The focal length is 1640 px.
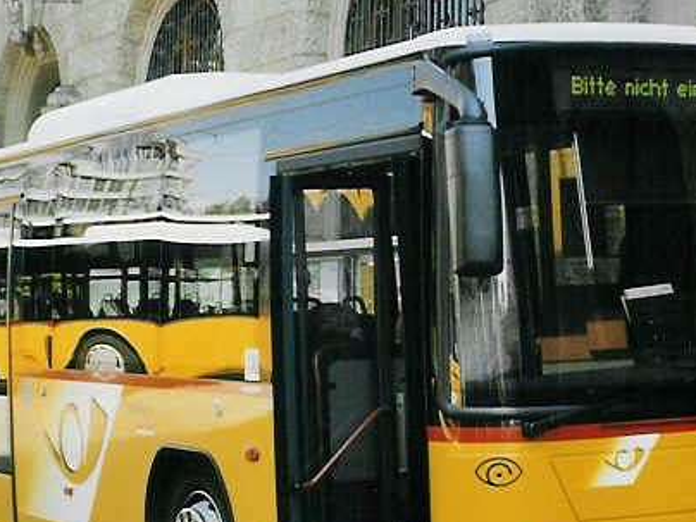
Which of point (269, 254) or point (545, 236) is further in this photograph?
point (269, 254)

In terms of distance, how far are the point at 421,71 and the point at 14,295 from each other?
15.9ft

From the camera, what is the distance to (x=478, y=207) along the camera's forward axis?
5.80 metres

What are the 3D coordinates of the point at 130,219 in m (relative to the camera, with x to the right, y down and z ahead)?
(-1.18, -0.22, 8.97)

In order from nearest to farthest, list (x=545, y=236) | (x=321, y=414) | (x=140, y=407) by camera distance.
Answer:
(x=545, y=236)
(x=321, y=414)
(x=140, y=407)

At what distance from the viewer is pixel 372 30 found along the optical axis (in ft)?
59.0

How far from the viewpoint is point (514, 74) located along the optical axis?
20.5 ft

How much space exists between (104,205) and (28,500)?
203cm

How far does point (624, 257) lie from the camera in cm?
624

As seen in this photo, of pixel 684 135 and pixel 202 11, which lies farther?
pixel 202 11

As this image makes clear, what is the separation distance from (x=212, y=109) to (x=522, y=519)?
3102 mm

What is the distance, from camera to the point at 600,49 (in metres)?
6.39

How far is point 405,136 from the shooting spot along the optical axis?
6635mm

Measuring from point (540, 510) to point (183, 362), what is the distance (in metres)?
2.67

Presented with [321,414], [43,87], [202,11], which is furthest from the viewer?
[43,87]

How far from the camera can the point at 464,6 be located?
16.6 m

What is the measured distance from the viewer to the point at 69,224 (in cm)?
971

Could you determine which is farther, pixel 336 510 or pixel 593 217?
pixel 336 510

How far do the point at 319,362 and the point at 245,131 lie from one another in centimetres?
127

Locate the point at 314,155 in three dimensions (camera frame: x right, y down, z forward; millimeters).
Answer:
(-149, -466, 7300)

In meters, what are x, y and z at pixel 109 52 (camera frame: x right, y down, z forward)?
(-3.41, -2.98, 23.65)

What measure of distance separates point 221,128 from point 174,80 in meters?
1.82

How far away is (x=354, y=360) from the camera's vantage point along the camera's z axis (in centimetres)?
735
